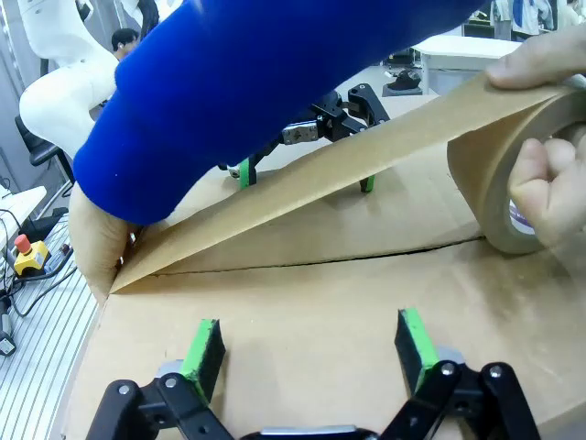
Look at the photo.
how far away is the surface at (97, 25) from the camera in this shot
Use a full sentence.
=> The distance from the camera to the surface at (97, 25) comes out to 3110 mm.
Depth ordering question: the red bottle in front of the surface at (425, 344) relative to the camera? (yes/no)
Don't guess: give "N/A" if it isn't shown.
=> N/A
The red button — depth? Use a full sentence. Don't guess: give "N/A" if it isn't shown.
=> The depth of the red button is 599 mm.
